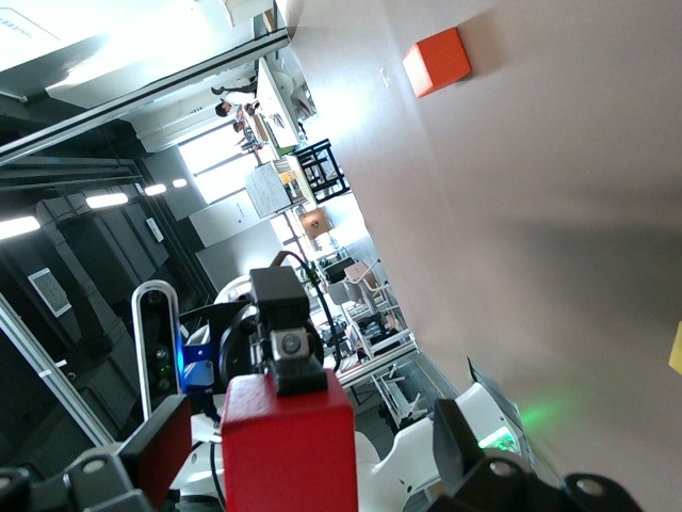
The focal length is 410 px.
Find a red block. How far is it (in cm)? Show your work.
Position in the image: (290, 445)
Opposite edges: (222, 446), (353, 440)
Size in the image = √((353 − 222)² + (446 − 440)²) = 131 px
Actual size ≈ 5.8 cm
Distance from the camera = focal length × actual size ÷ size in the image = 410 × 5.8 ÷ 131 = 18.2 cm
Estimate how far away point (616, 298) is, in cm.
38.0
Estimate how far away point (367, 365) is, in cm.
158.8
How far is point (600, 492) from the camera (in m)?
0.093
